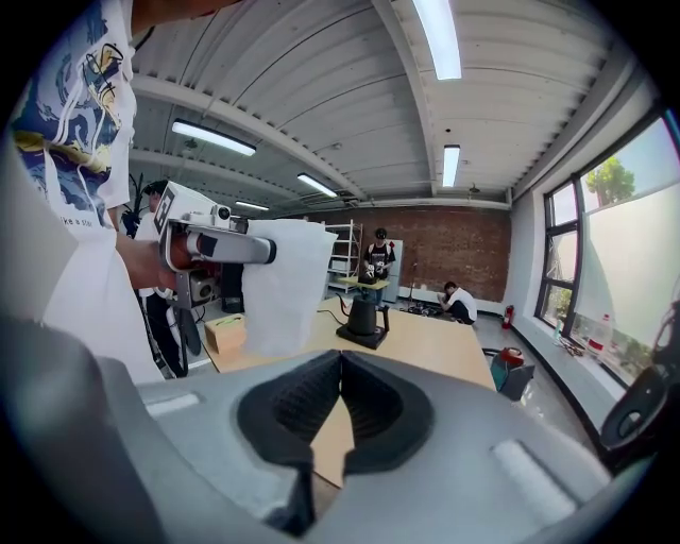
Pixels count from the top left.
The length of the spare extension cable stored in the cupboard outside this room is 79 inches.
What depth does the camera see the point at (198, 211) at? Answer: 0.15 meters, roughly.
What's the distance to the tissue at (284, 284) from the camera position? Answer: 0.14 meters or so.
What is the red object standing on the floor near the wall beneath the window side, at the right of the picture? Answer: It is a fire extinguisher.
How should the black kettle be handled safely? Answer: It should be lifted by its handle and kept upright, as its contents may be hot.
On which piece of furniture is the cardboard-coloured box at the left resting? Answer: The box is resting on the light wooden table.
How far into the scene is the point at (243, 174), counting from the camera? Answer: It's roughly 3.22 meters from the lens.
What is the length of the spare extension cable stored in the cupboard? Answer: The spare extension cable is 79 inches long.
